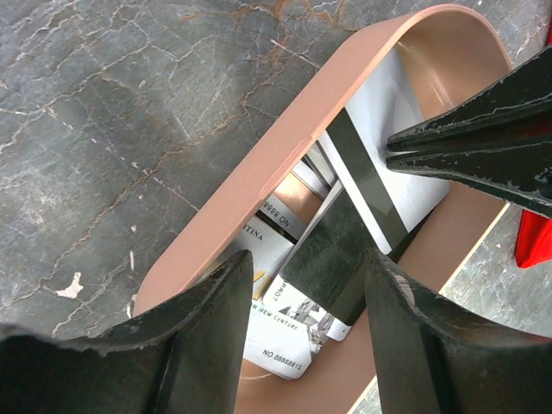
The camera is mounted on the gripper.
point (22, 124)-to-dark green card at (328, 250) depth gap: 4.0 centimeters
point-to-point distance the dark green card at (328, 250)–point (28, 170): 11.6 centimeters
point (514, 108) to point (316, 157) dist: 7.7 centimeters
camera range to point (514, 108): 10.3 centimeters
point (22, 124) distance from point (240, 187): 7.2 centimeters
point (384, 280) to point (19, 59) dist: 12.9 centimeters
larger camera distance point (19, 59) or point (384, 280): point (19, 59)
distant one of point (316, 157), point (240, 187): point (316, 157)
